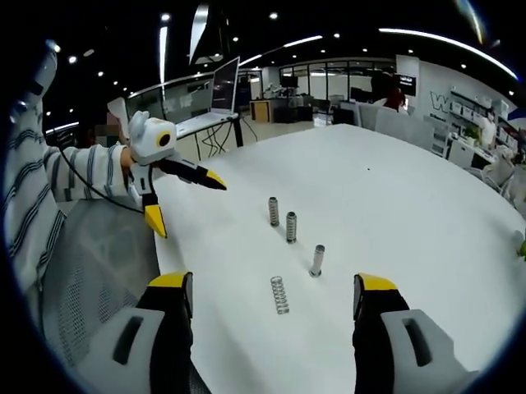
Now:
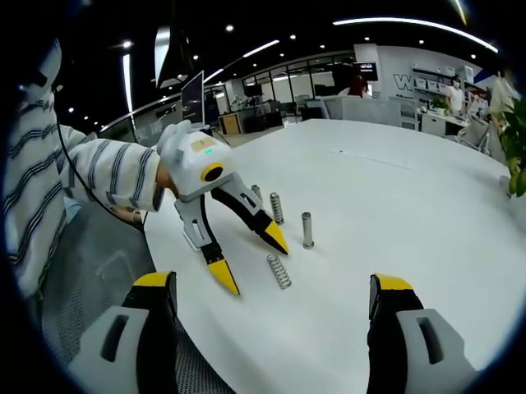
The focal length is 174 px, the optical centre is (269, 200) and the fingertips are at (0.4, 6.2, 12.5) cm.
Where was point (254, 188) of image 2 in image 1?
[272, 200]
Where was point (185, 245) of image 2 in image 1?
[196, 246]
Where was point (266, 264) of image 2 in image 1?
[269, 286]
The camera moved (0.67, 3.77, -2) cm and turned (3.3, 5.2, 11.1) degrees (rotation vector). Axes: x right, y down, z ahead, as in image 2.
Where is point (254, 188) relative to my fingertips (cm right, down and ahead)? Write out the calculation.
Match in image 1: (272, 200)
Lens distortion: small
Without the rotation = (272, 200) rotated by (-3.3, -5.2, -11.1) degrees = (257, 211)
Disparity in y = 211 − 188 = 23 px
Pixels from centre = 211 − 200 = 11 px
Depth = (focal length × move down − pixels from centre × move ahead) ÷ disparity = (174 × 3.77 − 11 × (-2)) ÷ 23 = (655.98 − (-22)) ÷ 23 = 677.98 ÷ 23 = 29.5 cm
Right of the camera ≈ -2.7 cm
Down from the camera ≈ -2.0 cm
From the fingertips = (right, down, depth) − fingertips = (-2.7, -2.0, 29.5) − (0.4, 6.2, 12.5) = (-3.1, -8.2, 17.0) cm
Between the fingers? no
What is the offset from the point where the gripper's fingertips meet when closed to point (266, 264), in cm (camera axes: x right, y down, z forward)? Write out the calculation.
Match in image 1: (269, 286)
Lens distortion: too large to triangulate
Estimated depth ≈ 23.4 cm
Right of the camera ≈ -0.5 cm
Down from the camera ≈ 9.1 cm
From the fingertips = (right, down, depth) − fingertips = (-0.5, 9.1, 23.4) − (0.4, 6.2, 12.5) = (-0.9, 2.9, 10.9) cm
Between the fingers? no
